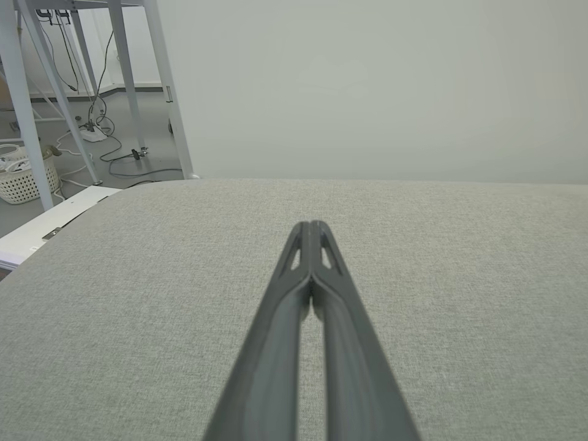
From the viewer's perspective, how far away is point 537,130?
0.591m

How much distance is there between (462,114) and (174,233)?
23.31 inches

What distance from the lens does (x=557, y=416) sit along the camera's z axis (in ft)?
0.596

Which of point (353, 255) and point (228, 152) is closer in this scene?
point (353, 255)

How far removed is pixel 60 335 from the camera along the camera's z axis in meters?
0.250

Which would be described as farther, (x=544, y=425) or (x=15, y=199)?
(x=15, y=199)

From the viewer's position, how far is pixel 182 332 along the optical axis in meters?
0.246

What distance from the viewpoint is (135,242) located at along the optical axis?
1.146 ft

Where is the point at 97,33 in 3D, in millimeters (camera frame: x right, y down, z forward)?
(-1599, -1521, 2329)

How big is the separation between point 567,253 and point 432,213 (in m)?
0.139

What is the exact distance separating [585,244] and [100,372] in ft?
1.555

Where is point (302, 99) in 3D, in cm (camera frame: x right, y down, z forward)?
(2.0, -25.9, 62.5)

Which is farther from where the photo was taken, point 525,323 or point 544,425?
point 525,323

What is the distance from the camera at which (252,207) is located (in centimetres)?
39.3

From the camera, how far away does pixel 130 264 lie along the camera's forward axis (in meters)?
0.317

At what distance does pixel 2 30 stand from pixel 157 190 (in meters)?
0.786

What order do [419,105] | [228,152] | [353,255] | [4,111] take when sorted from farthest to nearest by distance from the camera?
[4,111], [228,152], [419,105], [353,255]

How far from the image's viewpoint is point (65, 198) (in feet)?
3.970

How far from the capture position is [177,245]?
1.100 feet

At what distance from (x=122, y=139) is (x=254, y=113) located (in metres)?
1.496

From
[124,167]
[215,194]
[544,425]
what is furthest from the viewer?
[124,167]

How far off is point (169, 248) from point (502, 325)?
1.059 ft

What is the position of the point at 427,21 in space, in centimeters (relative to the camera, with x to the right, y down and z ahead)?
(24.1, -35.9, 51.3)
